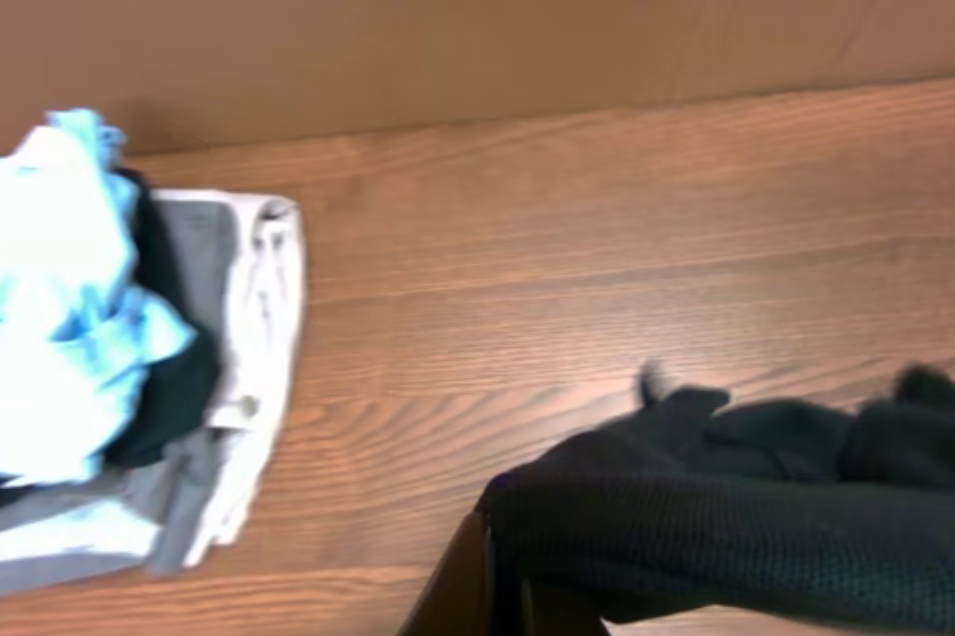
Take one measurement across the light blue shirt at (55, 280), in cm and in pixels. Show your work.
Actual span: about 22.2 cm
Endpoints: (55, 113), (55, 482)
Span in pixels = 482 - 113 = 369 px
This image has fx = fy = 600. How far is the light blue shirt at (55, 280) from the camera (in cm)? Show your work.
Distance = focal length * actual span / span in pixels = 600 * 22.2 / 369 = 36.1 cm
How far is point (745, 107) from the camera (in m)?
0.548
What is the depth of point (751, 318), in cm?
48.6
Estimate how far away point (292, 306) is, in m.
0.480
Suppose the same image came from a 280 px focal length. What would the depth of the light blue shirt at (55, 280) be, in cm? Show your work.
Distance = focal length * actual span / span in pixels = 280 * 22.2 / 369 = 16.8 cm
